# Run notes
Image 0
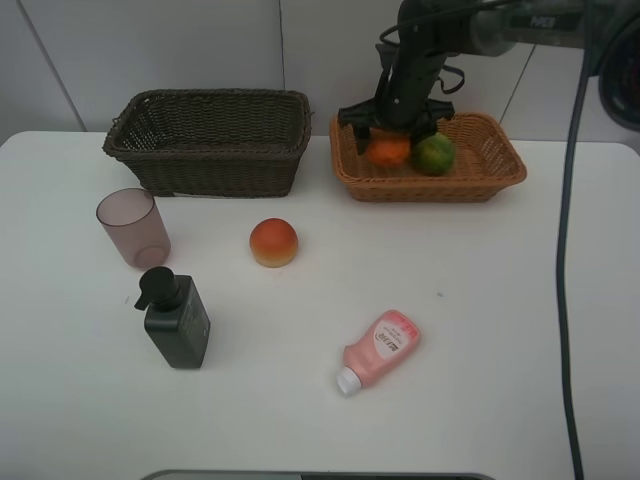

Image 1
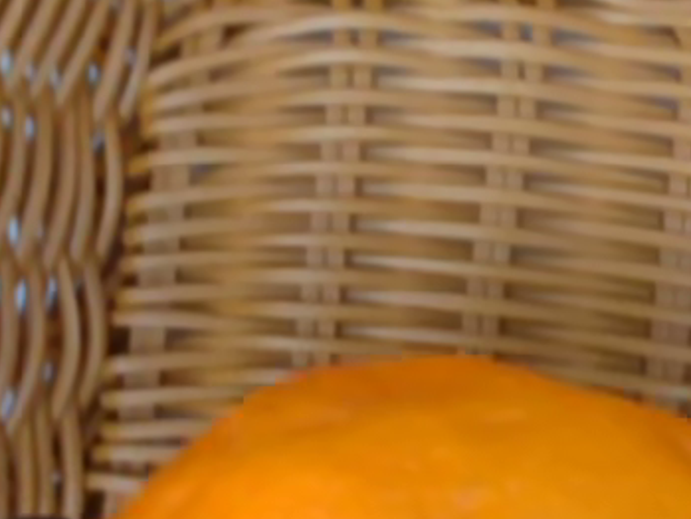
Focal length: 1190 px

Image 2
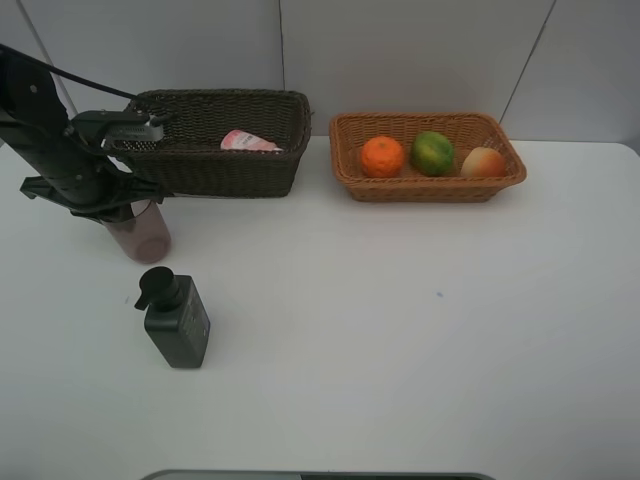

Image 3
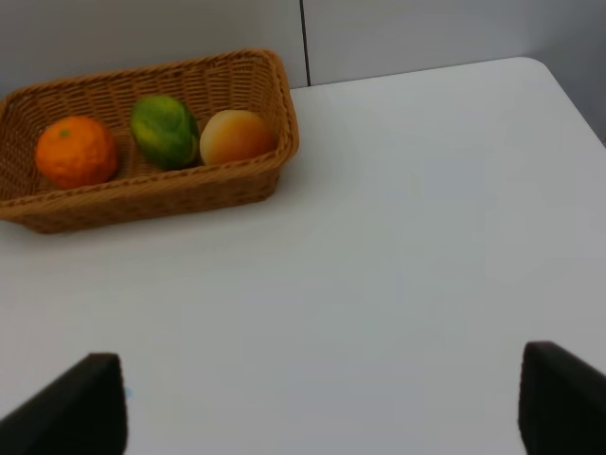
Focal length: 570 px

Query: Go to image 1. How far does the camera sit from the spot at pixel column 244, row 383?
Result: roughly 6.8 in
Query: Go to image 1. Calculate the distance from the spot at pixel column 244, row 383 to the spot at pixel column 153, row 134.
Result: roughly 1.5 in
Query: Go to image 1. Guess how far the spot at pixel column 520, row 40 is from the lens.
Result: roughly 6.6 in
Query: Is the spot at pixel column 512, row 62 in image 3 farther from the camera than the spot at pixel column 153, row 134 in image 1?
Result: yes
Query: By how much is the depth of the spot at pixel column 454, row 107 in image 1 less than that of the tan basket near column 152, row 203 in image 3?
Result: 14.0 in
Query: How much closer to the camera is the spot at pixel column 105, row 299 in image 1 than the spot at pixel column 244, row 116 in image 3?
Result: 13.9 in
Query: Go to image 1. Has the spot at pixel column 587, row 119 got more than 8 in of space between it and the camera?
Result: no
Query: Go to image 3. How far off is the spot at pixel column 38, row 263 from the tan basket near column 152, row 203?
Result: roughly 4.8 in
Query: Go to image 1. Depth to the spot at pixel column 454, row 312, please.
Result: roughly 6.7 in
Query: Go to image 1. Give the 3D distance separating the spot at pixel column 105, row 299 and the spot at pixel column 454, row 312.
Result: roughly 2.0 in
